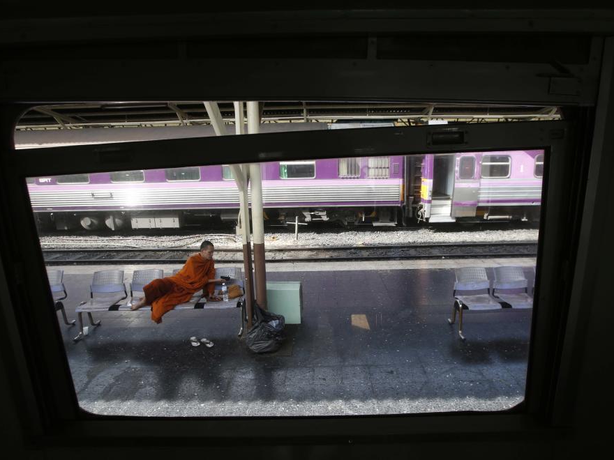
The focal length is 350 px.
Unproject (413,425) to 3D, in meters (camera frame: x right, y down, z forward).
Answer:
(0.56, 1.03, 1.89)

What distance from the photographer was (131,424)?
1952 mm

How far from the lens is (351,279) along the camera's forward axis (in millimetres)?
7176

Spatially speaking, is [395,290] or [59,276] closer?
[59,276]

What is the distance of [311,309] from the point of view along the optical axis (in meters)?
5.82

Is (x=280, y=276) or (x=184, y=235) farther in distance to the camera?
(x=184, y=235)

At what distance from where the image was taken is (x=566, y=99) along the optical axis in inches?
60.1

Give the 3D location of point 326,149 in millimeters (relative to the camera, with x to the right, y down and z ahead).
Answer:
(83, -351, 1543)

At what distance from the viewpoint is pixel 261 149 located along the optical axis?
154 cm

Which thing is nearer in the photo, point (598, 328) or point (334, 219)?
point (598, 328)

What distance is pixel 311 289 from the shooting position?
6.68 meters

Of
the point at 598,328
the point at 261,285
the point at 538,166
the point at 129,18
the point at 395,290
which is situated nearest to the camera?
the point at 129,18

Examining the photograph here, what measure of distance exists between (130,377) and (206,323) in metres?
1.45

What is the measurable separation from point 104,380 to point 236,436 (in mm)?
3015

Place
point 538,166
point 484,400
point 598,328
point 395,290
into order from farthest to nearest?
point 538,166
point 395,290
point 484,400
point 598,328

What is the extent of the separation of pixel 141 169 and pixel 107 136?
8635 millimetres

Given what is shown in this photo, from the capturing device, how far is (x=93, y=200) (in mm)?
11321

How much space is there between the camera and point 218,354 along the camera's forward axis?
4540 millimetres

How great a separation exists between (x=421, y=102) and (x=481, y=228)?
11.1 meters

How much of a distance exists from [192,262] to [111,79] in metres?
3.81

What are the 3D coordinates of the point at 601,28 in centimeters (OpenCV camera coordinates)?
(119, -82, 146)

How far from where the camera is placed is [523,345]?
4.65m

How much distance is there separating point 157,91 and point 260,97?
0.45 m
